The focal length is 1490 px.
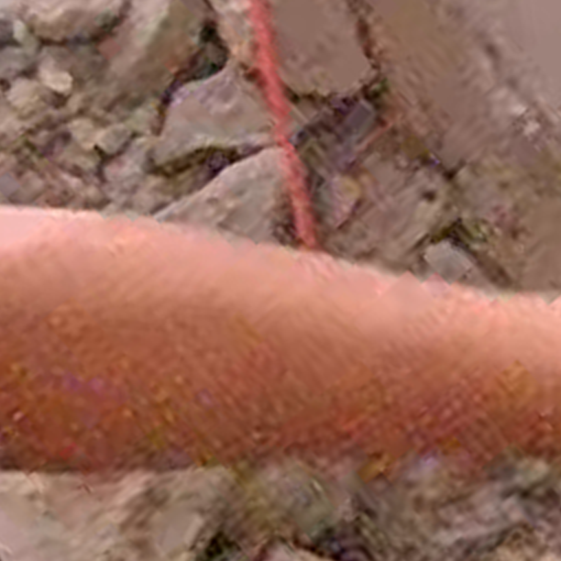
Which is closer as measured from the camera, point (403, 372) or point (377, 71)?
point (403, 372)

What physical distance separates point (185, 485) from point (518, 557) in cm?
16.2

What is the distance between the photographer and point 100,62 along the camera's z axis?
78.9 cm

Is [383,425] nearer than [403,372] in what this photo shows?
No

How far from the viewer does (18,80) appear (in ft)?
2.602

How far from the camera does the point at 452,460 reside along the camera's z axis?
27.38 inches

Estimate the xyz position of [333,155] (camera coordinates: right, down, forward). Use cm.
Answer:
(2.7, -6.4, 76.6)

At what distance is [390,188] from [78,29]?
0.632 ft

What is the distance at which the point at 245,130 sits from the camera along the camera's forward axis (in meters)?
0.766

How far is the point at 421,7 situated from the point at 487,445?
20.7 cm

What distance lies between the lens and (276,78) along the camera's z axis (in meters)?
0.765

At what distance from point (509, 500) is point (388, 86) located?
209 millimetres

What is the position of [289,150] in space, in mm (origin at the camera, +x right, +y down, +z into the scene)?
(4, -67, 767)

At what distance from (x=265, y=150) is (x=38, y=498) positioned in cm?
21.7

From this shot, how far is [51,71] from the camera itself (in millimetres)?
793

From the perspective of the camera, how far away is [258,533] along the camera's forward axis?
0.666 metres

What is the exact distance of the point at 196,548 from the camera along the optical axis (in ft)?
2.166

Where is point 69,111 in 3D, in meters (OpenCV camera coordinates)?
(-0.112, -0.089, 0.783)

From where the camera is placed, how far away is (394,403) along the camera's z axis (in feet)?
2.245

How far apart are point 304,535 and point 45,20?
31.5cm
